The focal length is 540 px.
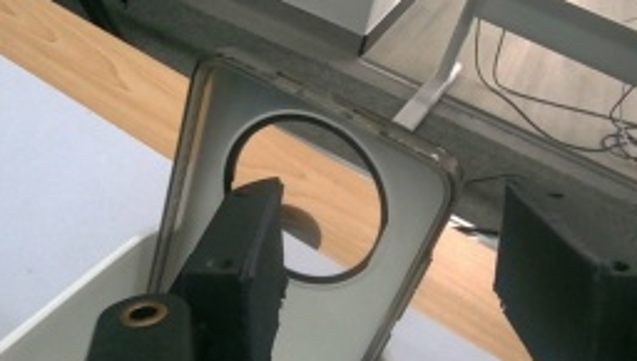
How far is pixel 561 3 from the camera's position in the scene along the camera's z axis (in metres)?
1.483

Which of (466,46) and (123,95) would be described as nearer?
(123,95)

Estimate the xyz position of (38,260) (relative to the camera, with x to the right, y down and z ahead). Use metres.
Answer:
(-0.141, 0.040, 0.278)

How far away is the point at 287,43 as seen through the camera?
177.1cm

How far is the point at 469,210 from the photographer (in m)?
1.359

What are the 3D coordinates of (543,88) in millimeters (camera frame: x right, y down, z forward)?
(805, -328, 1903)

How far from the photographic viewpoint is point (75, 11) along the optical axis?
1618 millimetres

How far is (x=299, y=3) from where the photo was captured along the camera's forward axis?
1.801 metres

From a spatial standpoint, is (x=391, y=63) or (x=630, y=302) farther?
(x=391, y=63)

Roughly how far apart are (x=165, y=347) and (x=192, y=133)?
0.107 meters

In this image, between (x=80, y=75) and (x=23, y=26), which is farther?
(x=23, y=26)

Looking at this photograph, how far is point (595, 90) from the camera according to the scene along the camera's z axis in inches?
78.11

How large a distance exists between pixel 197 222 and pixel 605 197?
1592 millimetres

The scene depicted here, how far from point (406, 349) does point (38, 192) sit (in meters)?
0.220

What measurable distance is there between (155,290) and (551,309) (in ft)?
0.482

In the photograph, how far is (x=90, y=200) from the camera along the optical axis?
1.024 feet

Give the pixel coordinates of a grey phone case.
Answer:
(314, 272)

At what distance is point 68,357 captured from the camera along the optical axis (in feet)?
0.573
